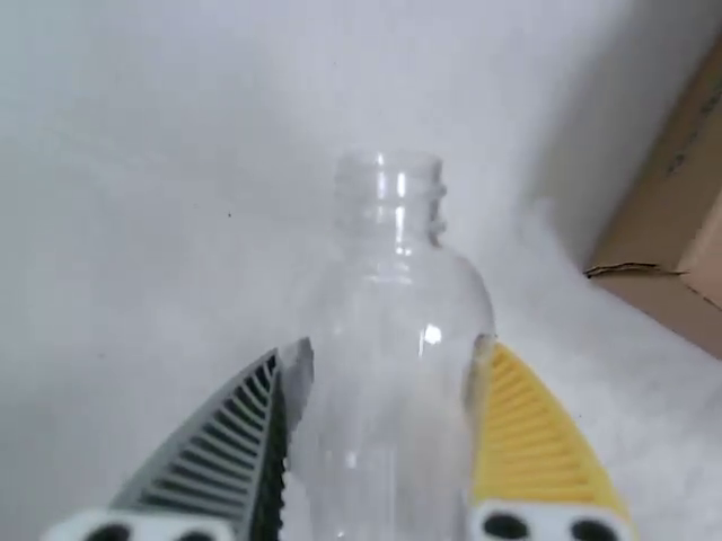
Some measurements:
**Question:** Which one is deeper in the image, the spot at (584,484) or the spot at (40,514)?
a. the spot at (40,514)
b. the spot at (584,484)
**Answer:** a

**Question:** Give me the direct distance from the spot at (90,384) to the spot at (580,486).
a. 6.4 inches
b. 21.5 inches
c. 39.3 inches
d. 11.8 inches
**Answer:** a

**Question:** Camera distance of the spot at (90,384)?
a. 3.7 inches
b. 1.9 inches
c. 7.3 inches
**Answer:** c

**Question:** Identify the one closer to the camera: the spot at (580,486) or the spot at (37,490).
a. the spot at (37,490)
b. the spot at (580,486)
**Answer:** b

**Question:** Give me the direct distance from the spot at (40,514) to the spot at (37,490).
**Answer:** 0.3 inches

